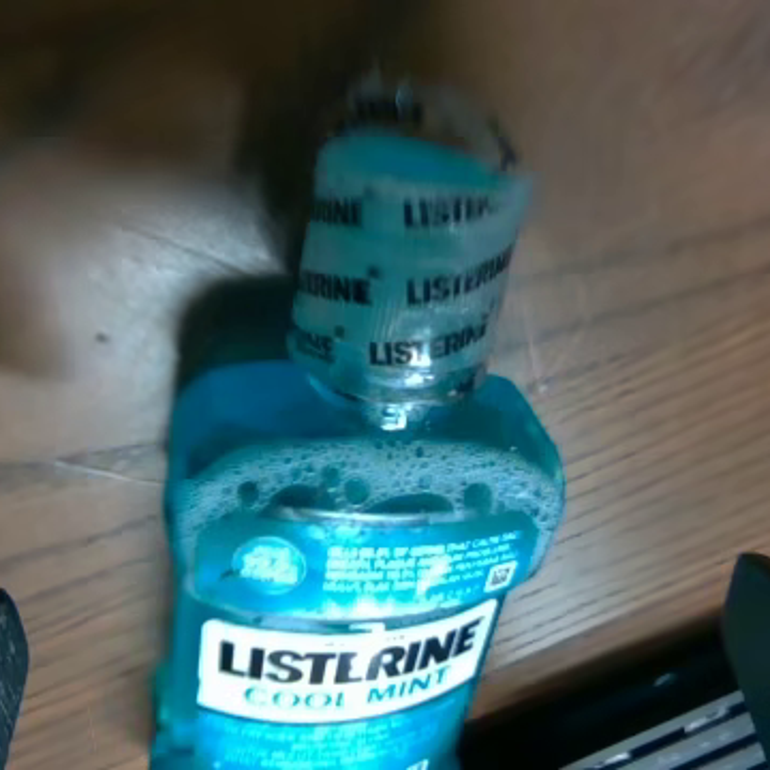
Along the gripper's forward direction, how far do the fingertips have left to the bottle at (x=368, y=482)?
1.5 cm
